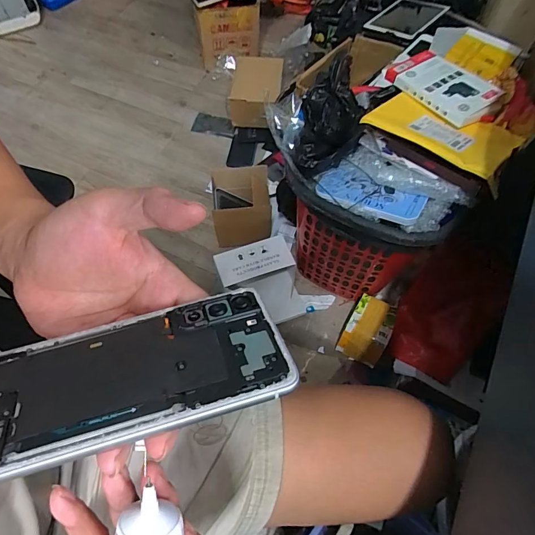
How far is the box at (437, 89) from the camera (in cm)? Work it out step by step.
Endpoints: (401, 61), (486, 114)
True span ≈ 18.2 cm
Apparent span = √((486 - 401)² + (114 - 61)²) = 100 px
Focal length ≈ 370 px
Depth = focal length · true span / apparent span = 370 · 18.2 / 100 = 67.3 cm
